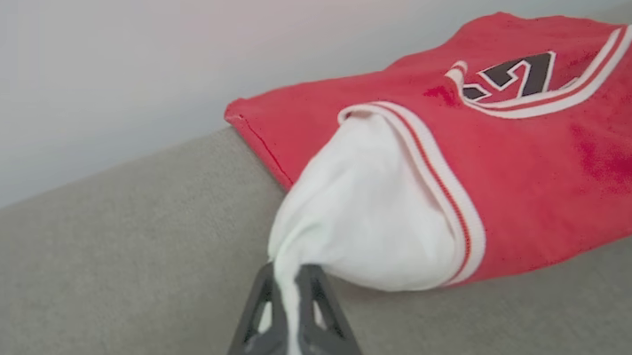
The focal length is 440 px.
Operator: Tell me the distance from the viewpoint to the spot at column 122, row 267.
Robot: ~27.9 cm
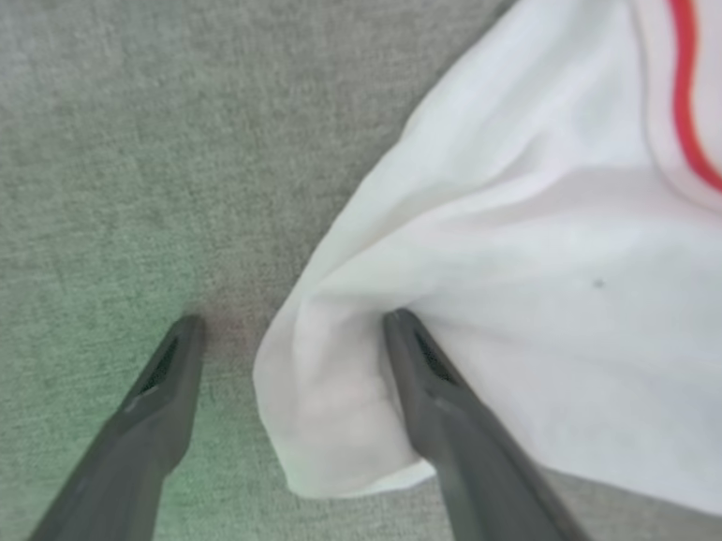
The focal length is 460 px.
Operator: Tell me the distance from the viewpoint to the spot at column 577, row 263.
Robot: ~10.5 cm
